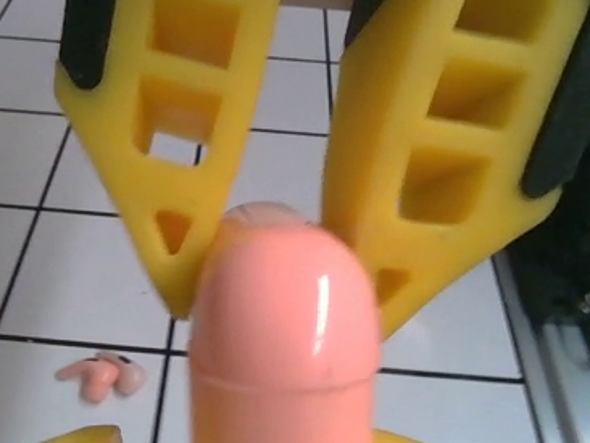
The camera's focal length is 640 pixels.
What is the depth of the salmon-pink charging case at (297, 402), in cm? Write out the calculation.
True size ≈ 2.0 cm
Opposite edges: (190, 394), (373, 408)
Apparent size = sqrt((373 - 190)^2 + (408 - 394)^2) = 184 px
Depth = focal length * true size / apparent size = 640 * 2.0 / 184 = 7.0 cm
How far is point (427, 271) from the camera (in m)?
0.09
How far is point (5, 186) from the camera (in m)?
0.44
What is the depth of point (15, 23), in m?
0.58
